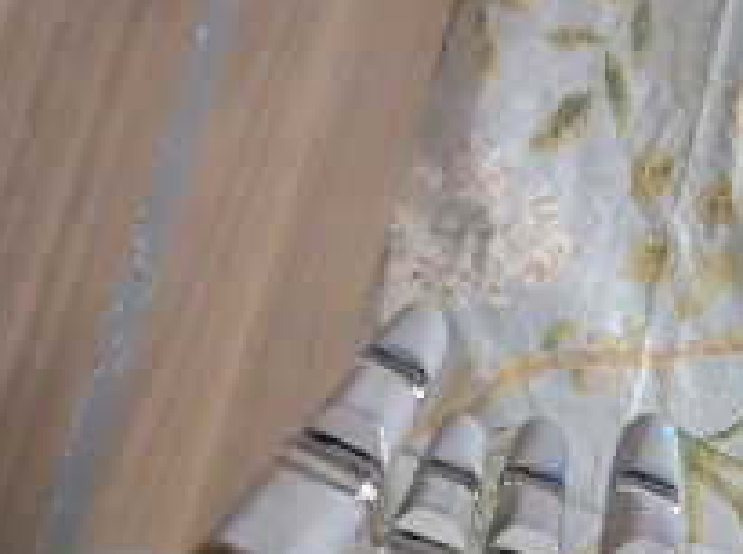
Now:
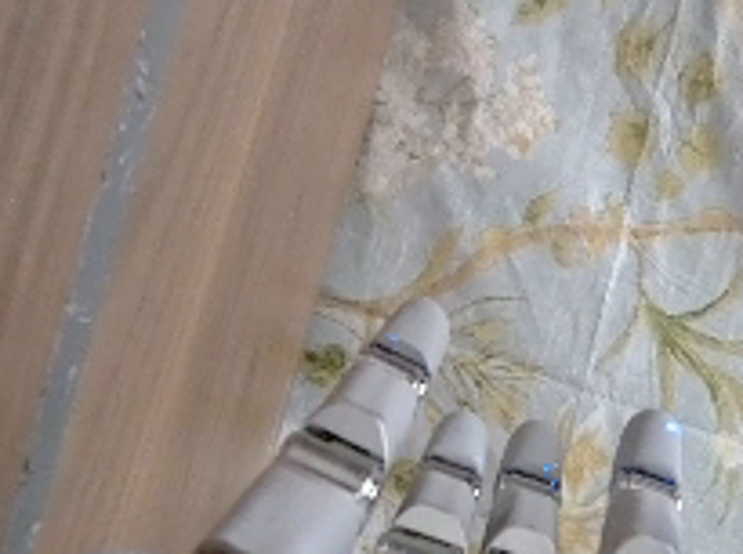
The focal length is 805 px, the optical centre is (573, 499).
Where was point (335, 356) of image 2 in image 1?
hidden
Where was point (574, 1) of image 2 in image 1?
[589, 130]
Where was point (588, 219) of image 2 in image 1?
[608, 343]
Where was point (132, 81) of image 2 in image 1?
[129, 261]
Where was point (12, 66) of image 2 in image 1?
out of view
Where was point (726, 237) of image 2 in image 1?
out of view
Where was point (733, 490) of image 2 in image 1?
out of view
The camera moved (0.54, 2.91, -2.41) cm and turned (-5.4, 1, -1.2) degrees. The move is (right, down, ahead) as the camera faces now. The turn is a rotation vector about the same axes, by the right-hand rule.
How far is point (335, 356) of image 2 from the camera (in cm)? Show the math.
Same point in image 1: hidden, so can't triangulate
Depth by eye: about 50.4 cm
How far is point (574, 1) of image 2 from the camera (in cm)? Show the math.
Same point in image 1: (589, 130)
Lens distortion: small, but non-square pixels can throw off triangulation
Depth by eye: about 49.7 cm
